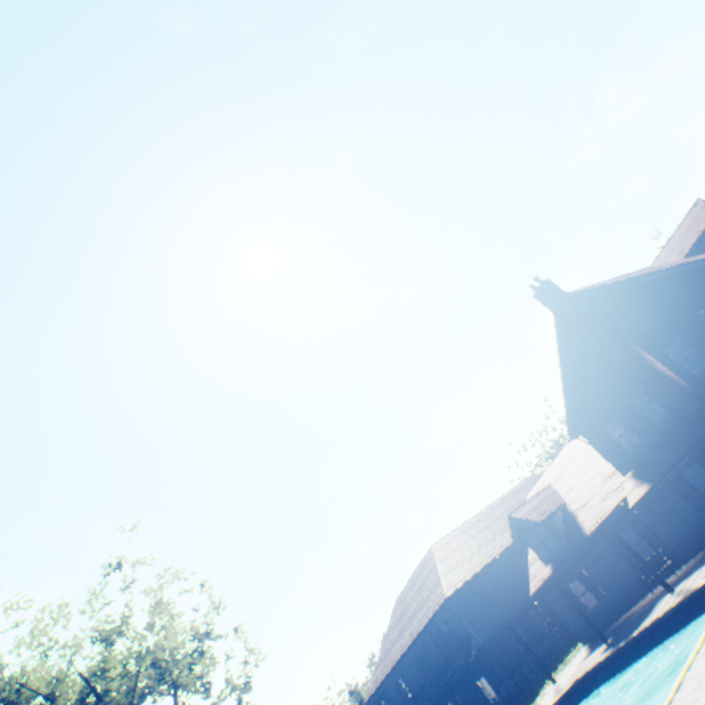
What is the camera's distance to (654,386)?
66.9 feet

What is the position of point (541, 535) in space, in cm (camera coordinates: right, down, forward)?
(1134, 1054, 3008)

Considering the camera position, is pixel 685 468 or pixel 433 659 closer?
pixel 685 468

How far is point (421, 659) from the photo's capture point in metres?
42.9

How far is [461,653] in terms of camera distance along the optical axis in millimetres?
35385

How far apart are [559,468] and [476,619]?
1252 centimetres

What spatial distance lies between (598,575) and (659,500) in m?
6.00

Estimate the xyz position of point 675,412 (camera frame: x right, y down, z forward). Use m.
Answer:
(13.77, 2.45, 20.55)

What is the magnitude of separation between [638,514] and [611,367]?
275 inches

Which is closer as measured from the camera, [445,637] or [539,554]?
[539,554]

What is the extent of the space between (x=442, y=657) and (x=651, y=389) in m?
27.6

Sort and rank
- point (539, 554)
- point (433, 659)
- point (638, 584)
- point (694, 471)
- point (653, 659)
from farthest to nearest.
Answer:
point (433, 659) → point (539, 554) → point (638, 584) → point (694, 471) → point (653, 659)

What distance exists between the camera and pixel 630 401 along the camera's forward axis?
75.6 ft

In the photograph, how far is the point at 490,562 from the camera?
38.5m

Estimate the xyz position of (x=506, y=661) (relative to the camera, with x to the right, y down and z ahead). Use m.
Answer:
(10.27, 19.70, 34.15)

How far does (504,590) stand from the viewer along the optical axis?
123 ft

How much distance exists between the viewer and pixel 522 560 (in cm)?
4341

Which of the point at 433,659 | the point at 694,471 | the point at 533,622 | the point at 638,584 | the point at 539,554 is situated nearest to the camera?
the point at 694,471

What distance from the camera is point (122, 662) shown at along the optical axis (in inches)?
1290

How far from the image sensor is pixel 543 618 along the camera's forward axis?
1447 inches

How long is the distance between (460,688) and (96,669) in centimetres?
2331

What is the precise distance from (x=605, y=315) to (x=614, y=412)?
4.58 m
